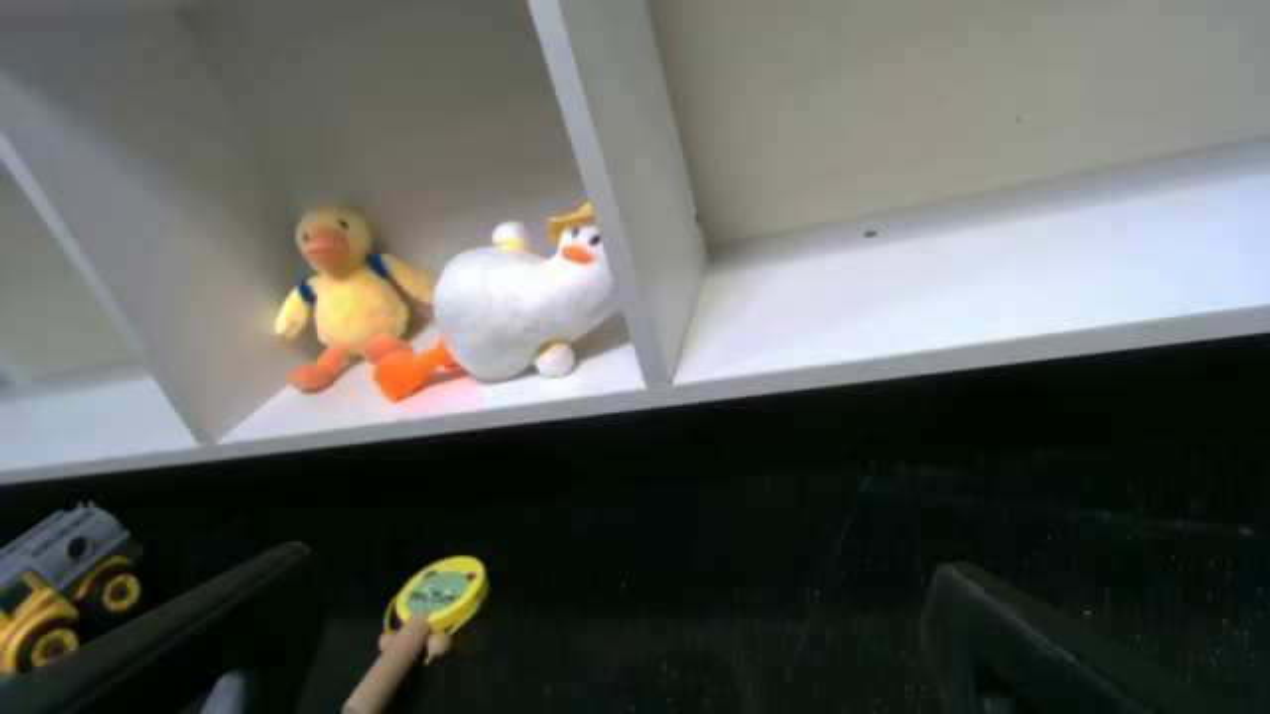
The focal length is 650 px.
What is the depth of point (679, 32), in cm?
41.4
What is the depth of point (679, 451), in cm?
42.4
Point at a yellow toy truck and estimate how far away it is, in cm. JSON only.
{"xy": [68, 564], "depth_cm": 41.5}
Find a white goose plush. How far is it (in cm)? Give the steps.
Location: (522, 300)
Opposite edges: (475, 248), (504, 378)
Size in the image = √((504 − 475)² + (378 − 248)²) = 133 px
True size ≈ 7.6 cm
Distance from the camera = focal length × true size / size in the image = 650 × 7.6 / 133 = 37.1 cm
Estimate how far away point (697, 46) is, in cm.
41.8
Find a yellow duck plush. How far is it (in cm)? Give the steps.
Location: (350, 298)
Opposite edges: (290, 292), (407, 318)
Size in the image = √((407 − 290)² + (318 − 292)²) = 120 px
True size ≈ 8.4 cm
Distance from the camera = focal length × true size / size in the image = 650 × 8.4 / 120 = 45.5 cm
